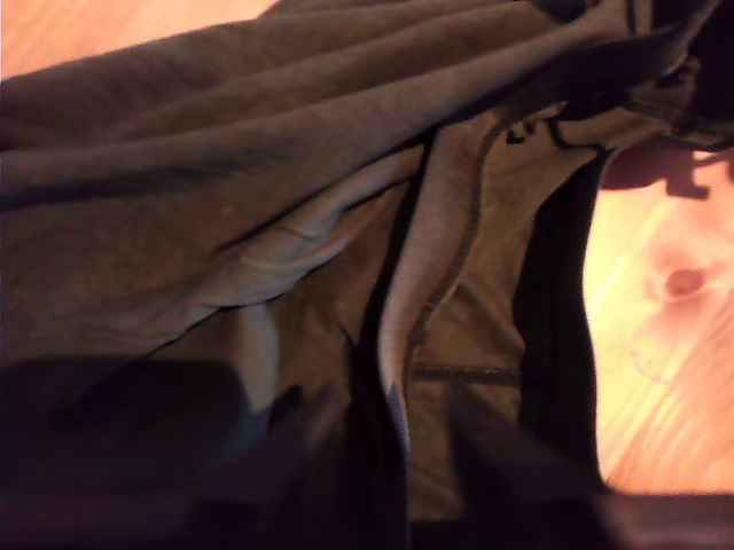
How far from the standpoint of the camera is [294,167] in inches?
6.87

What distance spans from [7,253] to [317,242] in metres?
0.098

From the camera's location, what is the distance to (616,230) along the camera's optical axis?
0.682 ft

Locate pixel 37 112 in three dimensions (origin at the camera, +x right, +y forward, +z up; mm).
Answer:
(-110, 167, 56)

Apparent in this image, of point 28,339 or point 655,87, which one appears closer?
point 28,339

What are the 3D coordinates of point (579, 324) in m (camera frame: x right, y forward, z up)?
(0.075, 0.194, -0.015)

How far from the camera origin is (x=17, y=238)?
0.547 ft

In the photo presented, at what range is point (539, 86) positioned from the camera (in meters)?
0.191

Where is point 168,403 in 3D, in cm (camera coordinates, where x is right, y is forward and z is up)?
(-7.1, 17.4, -4.0)

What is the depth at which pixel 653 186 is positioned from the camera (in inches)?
8.30

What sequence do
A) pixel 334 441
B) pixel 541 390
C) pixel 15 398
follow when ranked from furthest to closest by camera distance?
1. pixel 541 390
2. pixel 15 398
3. pixel 334 441

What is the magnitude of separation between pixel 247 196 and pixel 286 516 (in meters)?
0.116

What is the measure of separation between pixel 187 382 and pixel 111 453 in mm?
34

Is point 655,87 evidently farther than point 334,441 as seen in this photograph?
Yes

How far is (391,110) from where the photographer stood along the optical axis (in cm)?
17.4

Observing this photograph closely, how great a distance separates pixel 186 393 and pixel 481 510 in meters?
0.110

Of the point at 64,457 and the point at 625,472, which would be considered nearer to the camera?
the point at 64,457

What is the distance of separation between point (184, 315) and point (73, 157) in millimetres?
60

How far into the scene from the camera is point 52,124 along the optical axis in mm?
169

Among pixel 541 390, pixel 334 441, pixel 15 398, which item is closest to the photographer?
pixel 334 441

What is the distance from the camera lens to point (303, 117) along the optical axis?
0.562 feet

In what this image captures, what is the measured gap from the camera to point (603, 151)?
20.1cm

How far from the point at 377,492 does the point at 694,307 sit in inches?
5.77
